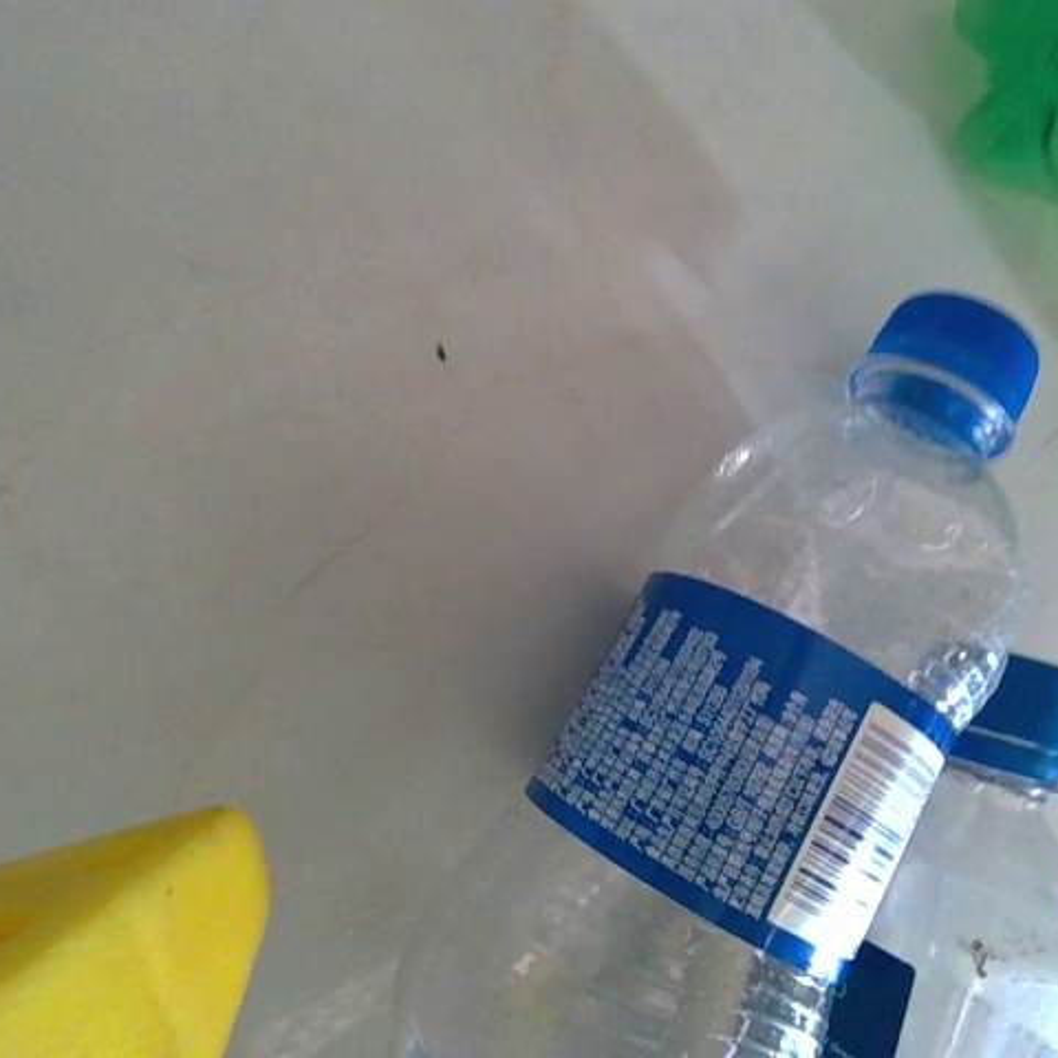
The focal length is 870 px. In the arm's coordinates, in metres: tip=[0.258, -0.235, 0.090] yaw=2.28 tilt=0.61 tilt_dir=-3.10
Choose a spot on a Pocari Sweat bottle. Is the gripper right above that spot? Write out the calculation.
Pocari Sweat bottle: pixel (675, 898)
Spot straight below the gripper: (580, 779)
Offset right in the image ≈ 0.009 m
Offset up in the image ≈ -0.014 m
Image right, in the arm's axes = (cos(yaw), sin(yaw)) = (cos(2.28), sin(2.28)) = (-0.651, 0.759)
Image up, in the arm's axes = (-sin(yaw), cos(yaw)) = (-0.759, -0.651)
Move = offset right × image right + offset up × image up = 0.009 × (-0.651, 0.759) + (-0.014) × (-0.759, -0.651) = (0.005, 0.016) m
Goal = tip + move = (0.258, -0.235) + (0.005, 0.016) = (0.263, -0.219) m
Distance to move = √(0.005² + 0.016²) = 0.017 m
Lined up (within 0.02 m)? 0.017 < 0.02, so yes
